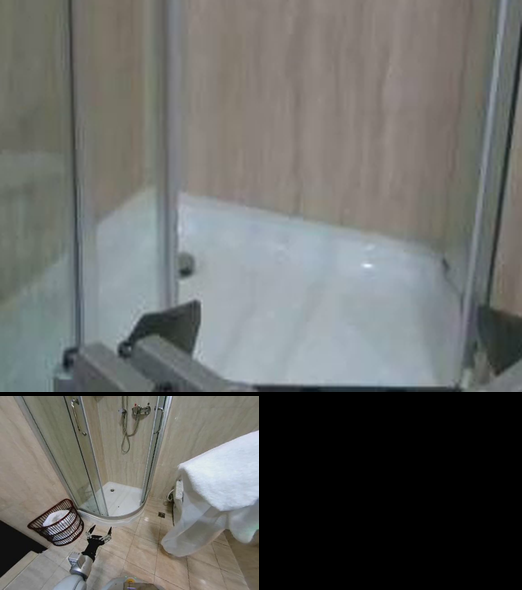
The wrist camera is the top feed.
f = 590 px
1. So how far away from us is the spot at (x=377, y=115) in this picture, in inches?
53.9 in
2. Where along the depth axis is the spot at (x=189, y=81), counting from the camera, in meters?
1.431 m
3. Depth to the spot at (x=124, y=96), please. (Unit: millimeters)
656 mm
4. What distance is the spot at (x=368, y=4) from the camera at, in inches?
52.0 in
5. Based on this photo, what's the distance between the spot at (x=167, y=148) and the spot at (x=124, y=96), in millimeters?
63 mm
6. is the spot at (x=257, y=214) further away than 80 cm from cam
yes
